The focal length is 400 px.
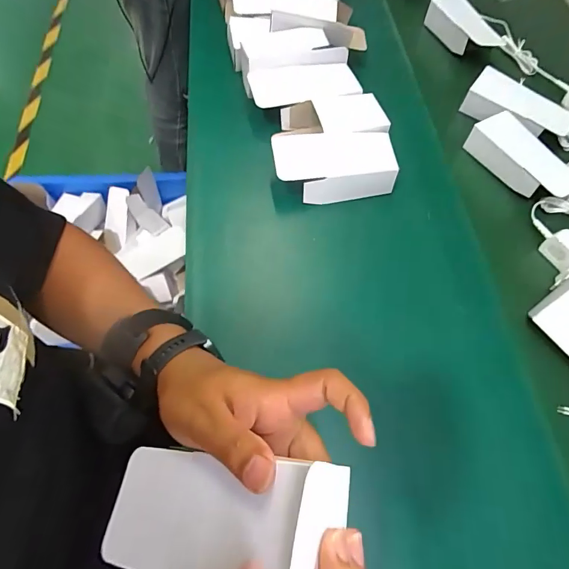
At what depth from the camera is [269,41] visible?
51.6cm

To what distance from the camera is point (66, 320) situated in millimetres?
373

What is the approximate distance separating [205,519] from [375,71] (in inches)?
25.06

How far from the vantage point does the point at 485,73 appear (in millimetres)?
557

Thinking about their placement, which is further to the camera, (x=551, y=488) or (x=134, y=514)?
(x=551, y=488)

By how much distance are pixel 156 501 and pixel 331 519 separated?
114mm

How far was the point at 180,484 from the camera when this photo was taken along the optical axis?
0.847 ft

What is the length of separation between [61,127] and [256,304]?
4.767 ft

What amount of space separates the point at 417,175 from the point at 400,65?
0.184m

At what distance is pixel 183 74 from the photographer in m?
0.851

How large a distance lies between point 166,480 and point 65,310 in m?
0.186

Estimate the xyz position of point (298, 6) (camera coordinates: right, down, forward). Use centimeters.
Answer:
(2.1, -42.4, 56.8)

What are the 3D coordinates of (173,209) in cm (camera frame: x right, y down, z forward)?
(-26.9, -18.8, 97.4)

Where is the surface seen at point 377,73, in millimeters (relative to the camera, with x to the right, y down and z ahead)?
(152, -345, 611)

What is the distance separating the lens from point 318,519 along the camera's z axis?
20.4cm

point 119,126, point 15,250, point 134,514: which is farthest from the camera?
point 119,126

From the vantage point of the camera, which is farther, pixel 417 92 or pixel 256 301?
pixel 256 301

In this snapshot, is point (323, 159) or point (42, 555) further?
point (323, 159)

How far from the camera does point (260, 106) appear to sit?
0.496 meters

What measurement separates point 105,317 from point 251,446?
0.681 feet

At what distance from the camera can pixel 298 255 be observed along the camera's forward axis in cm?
66.6

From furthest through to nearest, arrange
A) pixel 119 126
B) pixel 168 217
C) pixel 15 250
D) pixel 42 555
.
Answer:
pixel 119 126 → pixel 168 217 → pixel 42 555 → pixel 15 250

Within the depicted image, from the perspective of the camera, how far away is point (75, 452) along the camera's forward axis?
327mm
